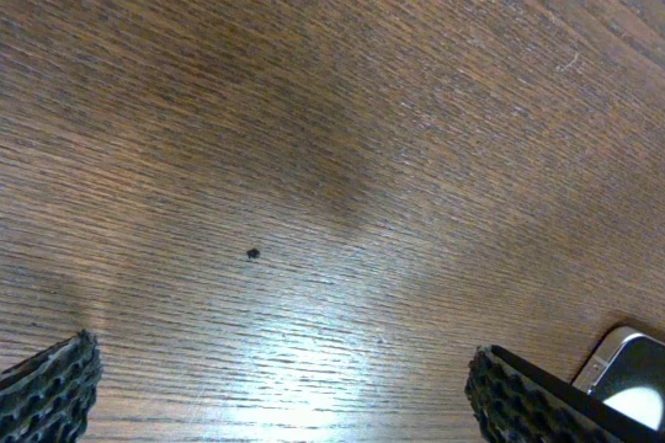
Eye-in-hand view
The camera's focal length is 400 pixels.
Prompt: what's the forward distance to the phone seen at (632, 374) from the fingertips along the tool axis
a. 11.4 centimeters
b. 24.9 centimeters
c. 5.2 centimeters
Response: c. 5.2 centimeters

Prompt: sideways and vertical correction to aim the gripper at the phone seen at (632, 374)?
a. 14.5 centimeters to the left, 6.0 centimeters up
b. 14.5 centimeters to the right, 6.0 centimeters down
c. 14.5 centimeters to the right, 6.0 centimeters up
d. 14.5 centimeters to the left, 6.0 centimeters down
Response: b. 14.5 centimeters to the right, 6.0 centimeters down

